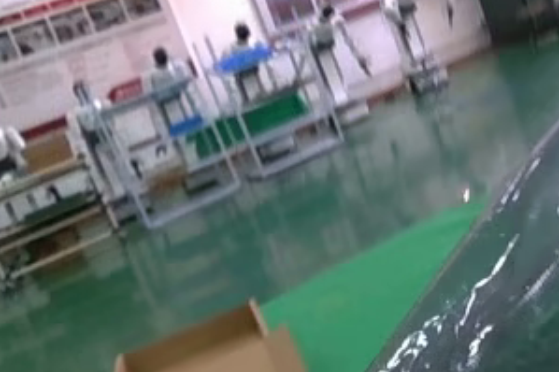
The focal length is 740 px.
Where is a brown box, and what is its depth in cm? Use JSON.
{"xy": [53, 150], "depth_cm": 691.2}
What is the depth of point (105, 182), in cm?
736.5
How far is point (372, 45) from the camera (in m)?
9.487
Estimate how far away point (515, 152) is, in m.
5.149
